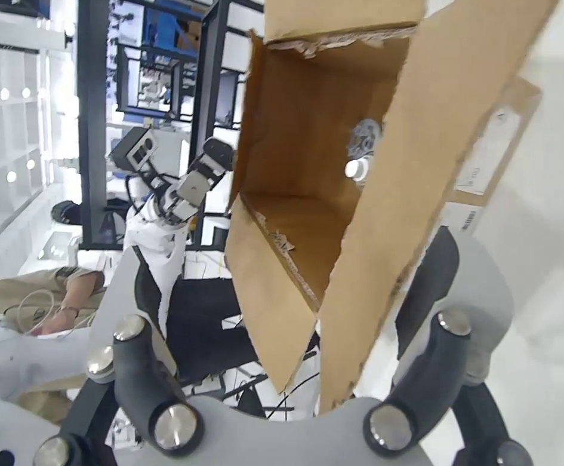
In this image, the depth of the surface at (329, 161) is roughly 50.8 cm.
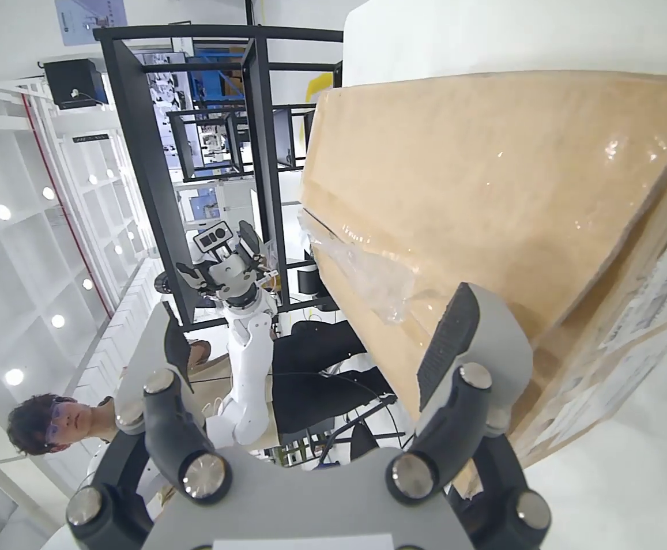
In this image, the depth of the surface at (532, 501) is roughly 6.3 cm.
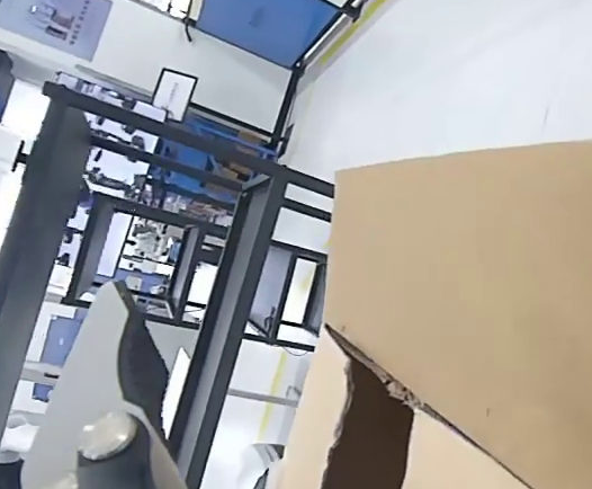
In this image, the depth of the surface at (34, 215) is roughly 87.9 cm.
